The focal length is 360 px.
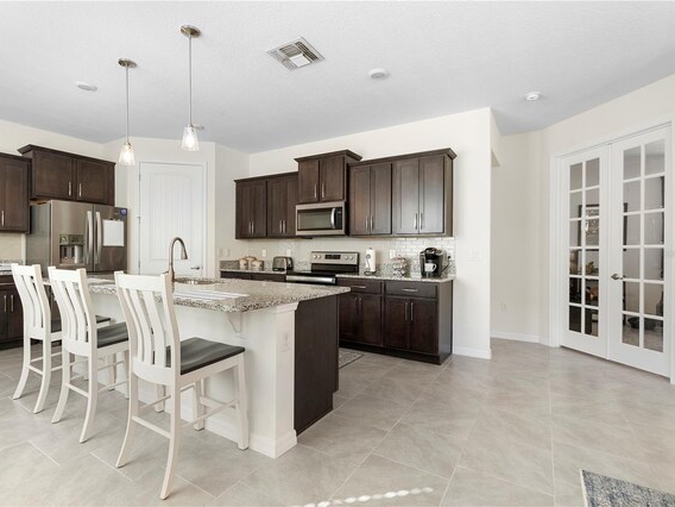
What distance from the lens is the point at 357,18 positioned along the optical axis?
242 cm

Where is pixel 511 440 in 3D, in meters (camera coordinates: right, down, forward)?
(1.04, 1.12, 2.22)

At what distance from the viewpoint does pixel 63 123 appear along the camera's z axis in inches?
169

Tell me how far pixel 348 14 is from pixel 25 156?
4.31 meters

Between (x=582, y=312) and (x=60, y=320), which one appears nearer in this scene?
(x=60, y=320)

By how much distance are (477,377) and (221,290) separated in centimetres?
241

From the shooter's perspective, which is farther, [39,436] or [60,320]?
[60,320]

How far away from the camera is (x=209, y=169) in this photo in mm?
5175

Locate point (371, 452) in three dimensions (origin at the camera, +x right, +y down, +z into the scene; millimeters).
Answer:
(188, 1121, 2062)

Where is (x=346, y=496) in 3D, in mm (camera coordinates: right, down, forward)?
(39, 1124, 1690)

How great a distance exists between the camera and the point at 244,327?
2.11 metres

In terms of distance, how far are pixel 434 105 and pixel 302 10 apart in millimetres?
1970

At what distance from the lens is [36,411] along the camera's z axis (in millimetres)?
2426

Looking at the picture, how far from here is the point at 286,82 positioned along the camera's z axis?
10.9ft

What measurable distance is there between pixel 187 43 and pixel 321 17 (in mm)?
1059

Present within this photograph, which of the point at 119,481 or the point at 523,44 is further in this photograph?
the point at 523,44

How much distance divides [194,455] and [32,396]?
66.6 inches

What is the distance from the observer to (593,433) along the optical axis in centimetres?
234

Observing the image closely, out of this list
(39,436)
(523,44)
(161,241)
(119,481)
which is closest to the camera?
(119,481)

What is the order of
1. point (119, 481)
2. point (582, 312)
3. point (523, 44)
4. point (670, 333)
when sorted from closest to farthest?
point (119, 481) → point (523, 44) → point (670, 333) → point (582, 312)

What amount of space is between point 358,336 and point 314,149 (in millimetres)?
2689

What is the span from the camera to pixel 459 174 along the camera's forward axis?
163 inches

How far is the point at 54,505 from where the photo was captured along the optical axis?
1571 millimetres
